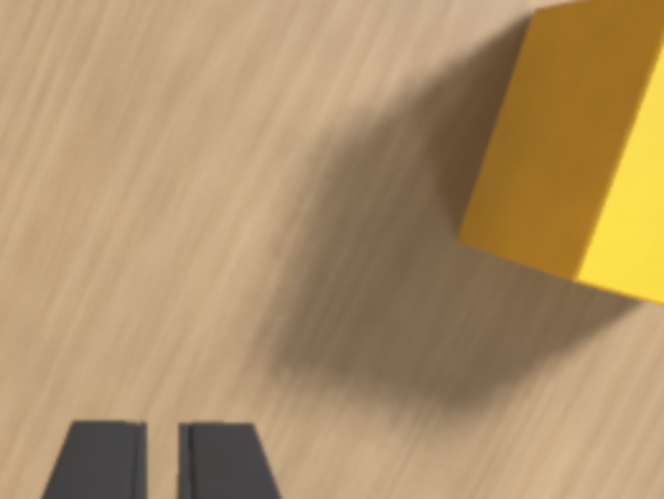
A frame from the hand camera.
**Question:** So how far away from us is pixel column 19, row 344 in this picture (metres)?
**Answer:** 0.232 m

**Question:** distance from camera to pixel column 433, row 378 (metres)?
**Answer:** 0.264 m

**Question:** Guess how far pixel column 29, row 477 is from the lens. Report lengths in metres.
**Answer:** 0.237 m

